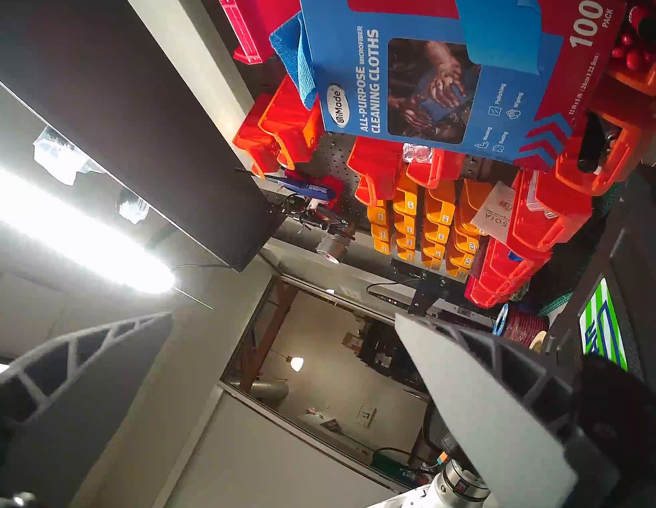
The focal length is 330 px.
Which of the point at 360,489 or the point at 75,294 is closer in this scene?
the point at 75,294

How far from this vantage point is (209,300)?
9.149 feet

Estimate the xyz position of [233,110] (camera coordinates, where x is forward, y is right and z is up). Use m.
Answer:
(0.990, -0.298, 0.465)

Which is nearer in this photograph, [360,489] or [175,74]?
[175,74]

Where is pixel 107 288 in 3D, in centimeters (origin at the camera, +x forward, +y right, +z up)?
(200.0, -148.1, -25.0)

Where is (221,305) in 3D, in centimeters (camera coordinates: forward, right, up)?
(278.9, -92.2, -46.0)

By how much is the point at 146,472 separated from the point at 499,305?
2988 millimetres

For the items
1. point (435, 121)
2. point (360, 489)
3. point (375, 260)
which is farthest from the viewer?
point (360, 489)

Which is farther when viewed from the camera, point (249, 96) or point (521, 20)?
point (249, 96)

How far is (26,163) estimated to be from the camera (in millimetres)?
1184

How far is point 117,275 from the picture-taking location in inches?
36.08

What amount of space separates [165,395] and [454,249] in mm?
2705

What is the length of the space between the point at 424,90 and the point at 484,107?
0.172 ft

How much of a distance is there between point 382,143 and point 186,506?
314.6cm

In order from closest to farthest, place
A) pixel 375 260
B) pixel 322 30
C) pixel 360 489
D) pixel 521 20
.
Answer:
pixel 521 20 → pixel 322 30 → pixel 375 260 → pixel 360 489

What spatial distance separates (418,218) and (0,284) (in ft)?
6.665

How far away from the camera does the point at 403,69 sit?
0.865 feet

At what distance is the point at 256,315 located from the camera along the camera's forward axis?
9.438ft

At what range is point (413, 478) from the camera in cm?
226.6

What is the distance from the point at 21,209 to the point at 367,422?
5.624m

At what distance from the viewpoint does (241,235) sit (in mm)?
1135

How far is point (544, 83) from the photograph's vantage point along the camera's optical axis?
0.229m

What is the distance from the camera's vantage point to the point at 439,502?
44.0cm
